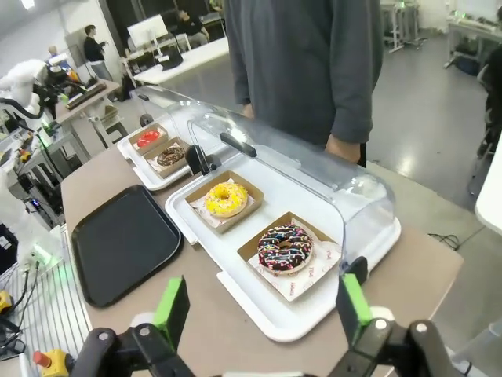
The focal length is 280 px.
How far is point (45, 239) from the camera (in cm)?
83.9
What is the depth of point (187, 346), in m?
0.408
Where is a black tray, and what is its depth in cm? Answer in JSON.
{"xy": [126, 241], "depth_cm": 62.5}
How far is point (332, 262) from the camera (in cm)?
43.8
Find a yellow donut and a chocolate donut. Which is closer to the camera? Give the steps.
Yellow donut: pixel (225, 202), depth ≈ 58.1 cm
Chocolate donut: pixel (285, 247), depth ≈ 46.2 cm
Depths: 46.2 < 58.1
Answer: chocolate donut
